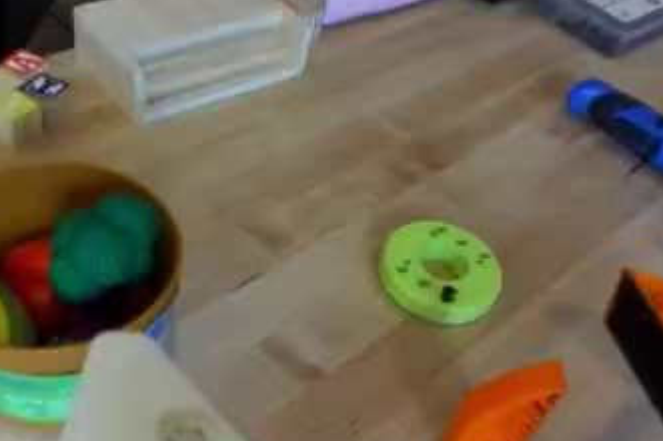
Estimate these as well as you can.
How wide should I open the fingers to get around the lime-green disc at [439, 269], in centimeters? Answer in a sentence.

In reality, the lime-green disc at [439, 269] is 8.8cm wide.

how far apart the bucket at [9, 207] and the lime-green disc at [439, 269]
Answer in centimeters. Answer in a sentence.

Going straight from the bucket at [9, 207] to the lime-green disc at [439, 269] covers 30.5cm.

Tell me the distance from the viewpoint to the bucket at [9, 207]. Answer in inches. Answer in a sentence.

The camera is separated from the bucket at [9, 207] by 17.1in.

